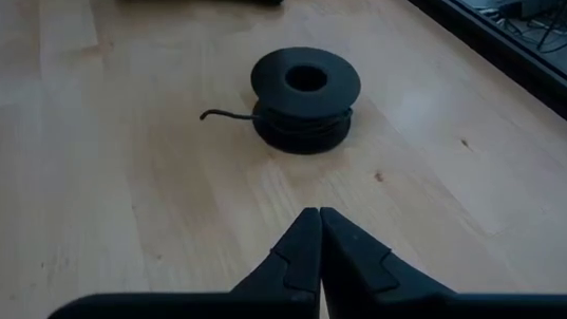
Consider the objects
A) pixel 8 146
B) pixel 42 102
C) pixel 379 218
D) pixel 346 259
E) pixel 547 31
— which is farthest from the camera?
pixel 547 31

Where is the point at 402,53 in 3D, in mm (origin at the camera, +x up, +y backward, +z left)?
(91, -295, -103)

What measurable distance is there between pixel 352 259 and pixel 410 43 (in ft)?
0.931

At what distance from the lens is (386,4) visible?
35.1 centimetres

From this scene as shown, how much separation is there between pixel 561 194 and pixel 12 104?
0.360m

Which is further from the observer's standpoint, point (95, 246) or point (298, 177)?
point (298, 177)

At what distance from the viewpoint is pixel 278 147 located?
0.218 m

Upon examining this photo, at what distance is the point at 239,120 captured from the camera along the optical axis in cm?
23.3

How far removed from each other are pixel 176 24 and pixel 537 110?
30.3cm

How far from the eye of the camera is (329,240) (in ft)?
0.273

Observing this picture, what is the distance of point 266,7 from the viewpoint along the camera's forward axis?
335mm

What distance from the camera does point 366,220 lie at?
0.186m

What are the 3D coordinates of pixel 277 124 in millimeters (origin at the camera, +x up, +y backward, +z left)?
(21, -210, 4)

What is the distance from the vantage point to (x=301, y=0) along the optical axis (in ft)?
1.145

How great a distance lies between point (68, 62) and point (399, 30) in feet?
0.935

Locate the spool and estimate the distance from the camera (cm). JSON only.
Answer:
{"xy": [305, 93], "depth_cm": 20.9}

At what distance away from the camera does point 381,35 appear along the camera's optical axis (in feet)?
1.027

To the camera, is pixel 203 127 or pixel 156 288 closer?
pixel 156 288
